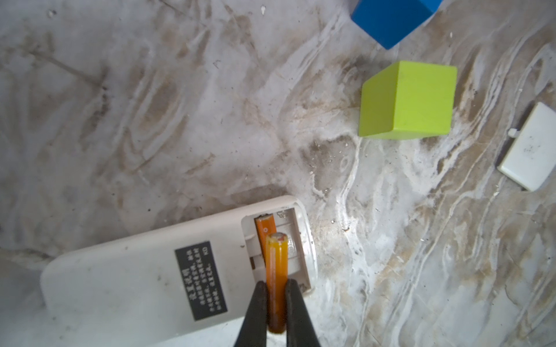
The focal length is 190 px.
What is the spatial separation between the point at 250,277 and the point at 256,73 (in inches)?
4.04

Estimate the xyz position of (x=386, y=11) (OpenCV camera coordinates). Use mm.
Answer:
(56, -79, 97)

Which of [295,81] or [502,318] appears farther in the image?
[502,318]

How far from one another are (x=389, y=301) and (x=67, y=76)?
225 mm

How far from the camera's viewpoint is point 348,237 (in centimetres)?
12.5

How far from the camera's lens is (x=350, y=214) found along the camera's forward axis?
0.407 ft

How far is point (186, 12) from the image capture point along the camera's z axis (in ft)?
0.33

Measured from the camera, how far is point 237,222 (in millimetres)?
98

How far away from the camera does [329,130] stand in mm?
117

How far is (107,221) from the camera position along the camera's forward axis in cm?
10.7

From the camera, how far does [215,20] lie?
104 mm

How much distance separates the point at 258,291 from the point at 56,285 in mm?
96

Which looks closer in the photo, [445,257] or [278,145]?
[278,145]

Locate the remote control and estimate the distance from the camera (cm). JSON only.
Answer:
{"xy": [135, 276], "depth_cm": 9.5}

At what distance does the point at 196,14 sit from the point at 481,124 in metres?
0.18

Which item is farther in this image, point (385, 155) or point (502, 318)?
point (502, 318)

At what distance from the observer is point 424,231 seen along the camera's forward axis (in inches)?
5.19

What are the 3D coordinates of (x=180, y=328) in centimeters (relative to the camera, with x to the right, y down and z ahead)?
(-4.8, 7.0, 10.0)
